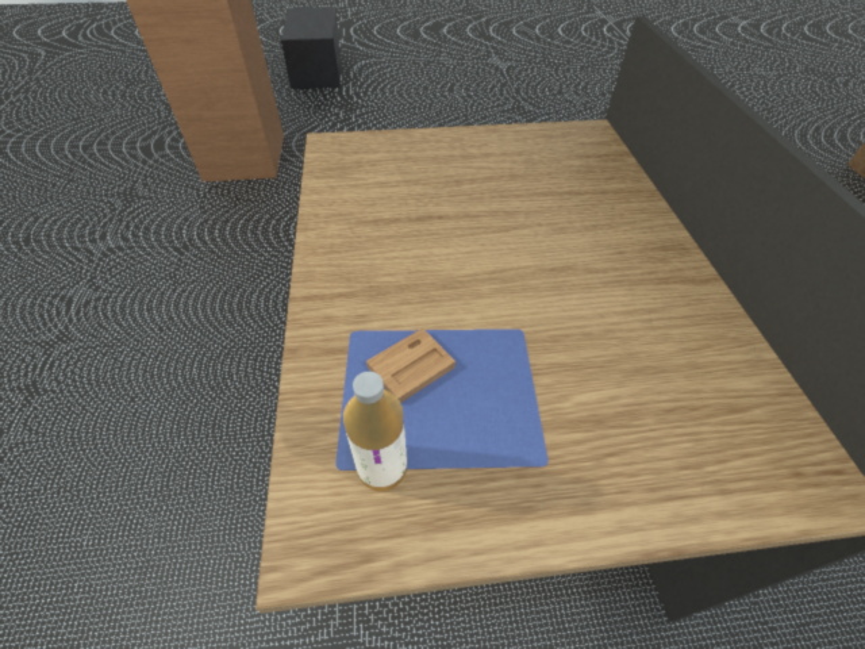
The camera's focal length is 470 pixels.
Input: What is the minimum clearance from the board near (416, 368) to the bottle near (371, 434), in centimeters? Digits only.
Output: 6.3
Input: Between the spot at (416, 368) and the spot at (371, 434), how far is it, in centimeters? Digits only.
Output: 23.3
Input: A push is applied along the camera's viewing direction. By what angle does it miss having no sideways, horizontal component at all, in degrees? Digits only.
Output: 40
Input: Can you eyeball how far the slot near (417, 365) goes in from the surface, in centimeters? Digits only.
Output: 0.8
